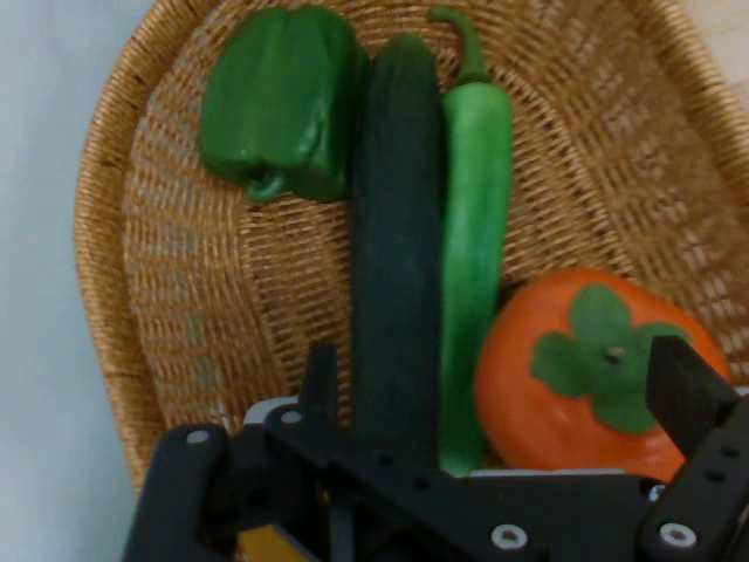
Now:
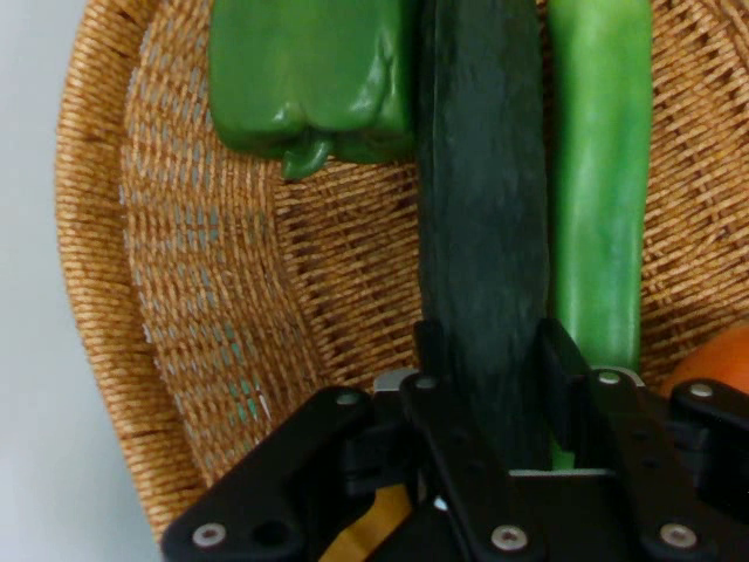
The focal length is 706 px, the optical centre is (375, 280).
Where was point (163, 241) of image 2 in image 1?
[150, 245]
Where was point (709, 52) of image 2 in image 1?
[553, 134]
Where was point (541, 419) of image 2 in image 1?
[406, 368]
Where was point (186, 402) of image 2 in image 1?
[156, 362]
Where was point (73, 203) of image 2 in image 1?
[87, 206]
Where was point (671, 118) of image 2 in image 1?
[524, 179]
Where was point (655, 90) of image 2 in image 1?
[515, 159]
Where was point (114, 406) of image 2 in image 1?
[102, 353]
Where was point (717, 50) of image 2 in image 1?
[558, 133]
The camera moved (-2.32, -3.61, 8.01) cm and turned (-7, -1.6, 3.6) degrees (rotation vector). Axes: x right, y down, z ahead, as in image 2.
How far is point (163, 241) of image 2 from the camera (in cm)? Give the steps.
In image 1: (150, 245)
Lens distortion: small
Corrected for the turn = (150, 245) rotated by (7, 1.6, -3.6) degrees = (164, 172)
Parallax in y = 172 - 241 = -69 px
Pixels from centre = 172 - 280 = -108 px
Depth = (focal length · move down - pixels from centre · move ahead) / parallax = (706 · (-3.61) - (-108) · 8.01) / (-69) = (-2548.66 - (-865.08)) / (-69) = -1683.58 / (-69) = 24.4 cm
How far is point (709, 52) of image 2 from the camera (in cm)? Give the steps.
In image 1: (553, 134)
Lens distortion: small
Corrected for the turn = (553, 134) rotated by (7, 1.6, -3.6) degrees = (568, 28)
Parallax in x = 568 - 709 = -141 px
Pixels from centre = 568 - 375 = 193 px
Depth = (focal length · move right - pixels from centre · move ahead) / parallax = (706 · (-2.32) - 193 · 8.01) / (-141) = (-1637.92 - 1545.93) / (-141) = -3183.85 / (-141) = 22.6 cm
